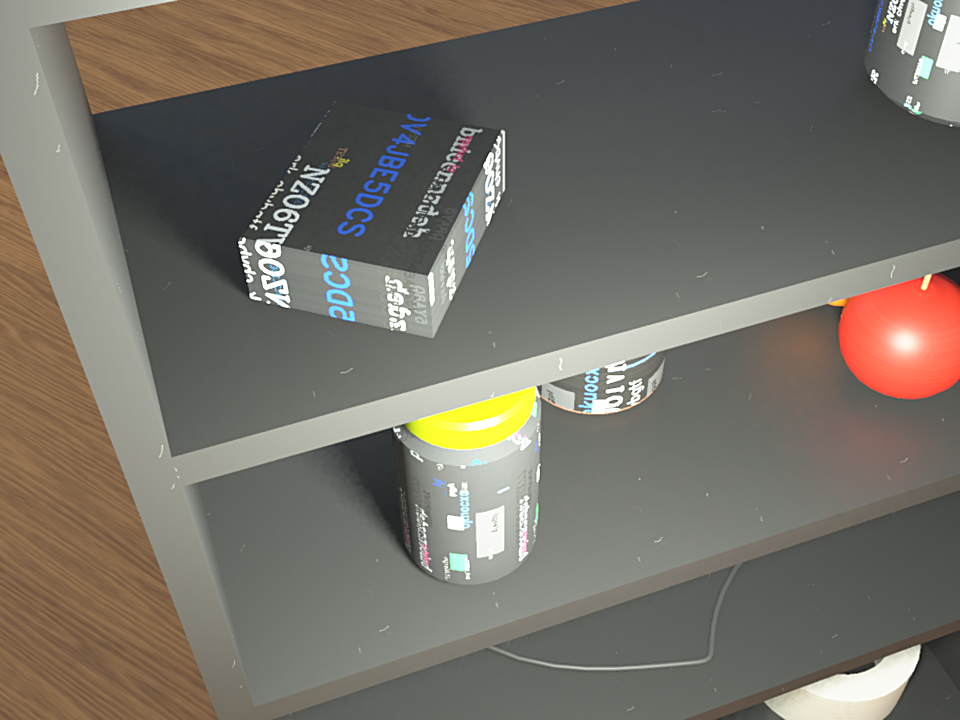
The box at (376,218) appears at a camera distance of 15.4 inches.
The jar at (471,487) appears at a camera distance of 18.0 inches.
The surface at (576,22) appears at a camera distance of 20.8 inches.
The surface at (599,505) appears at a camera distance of 21.4 inches.
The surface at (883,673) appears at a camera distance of 30.9 inches.
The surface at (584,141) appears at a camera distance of 18.4 inches.
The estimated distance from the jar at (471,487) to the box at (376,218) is 4.8 inches.
